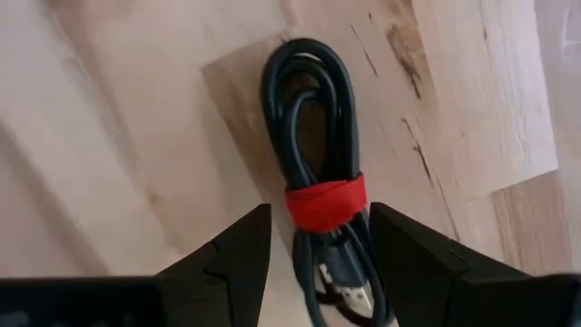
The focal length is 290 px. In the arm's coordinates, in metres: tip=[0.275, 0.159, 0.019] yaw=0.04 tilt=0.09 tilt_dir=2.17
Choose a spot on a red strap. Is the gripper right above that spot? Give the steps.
Red strap: pixel (326, 205)
Where the gripper would land: (324, 209)
Gap right in the image ≈ 0.001 m
Gap up in the image ≈ 0.002 m
Image right, in the arm's axes = (cos(yaw), sin(yaw)) = (cos(0.04), sin(0.04)) = (0.999, 0.040)
Image up, in the arm's axes = (-sin(yaw), cos(yaw)) = (-0.040, 0.999)
Move = gap right × image right + gap up × image up = 0.001 × (0.999, 0.040) + 0.002 × (-0.040, 0.999) = (0.001, 0.002) m
New position = tip + move = (0.275, 0.159) + (0.001, 0.002) = (0.276, 0.161) m
Distance to move = √(0.001² + 0.002²) = 0.002 m
Lined up (within 0.02 m)? 0.002 < 0.02, so yes
